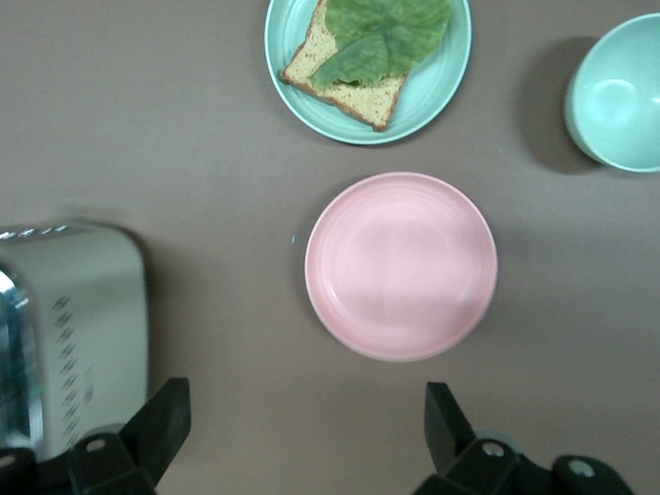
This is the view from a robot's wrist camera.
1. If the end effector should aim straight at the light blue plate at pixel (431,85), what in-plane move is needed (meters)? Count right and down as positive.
0.109, -0.209
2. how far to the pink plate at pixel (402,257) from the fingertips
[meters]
0.294
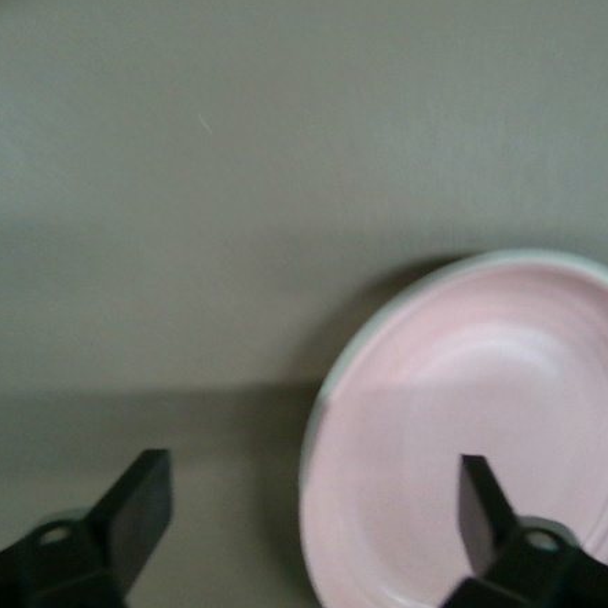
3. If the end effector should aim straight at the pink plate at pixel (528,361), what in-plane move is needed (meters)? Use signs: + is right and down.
0.095, -0.019
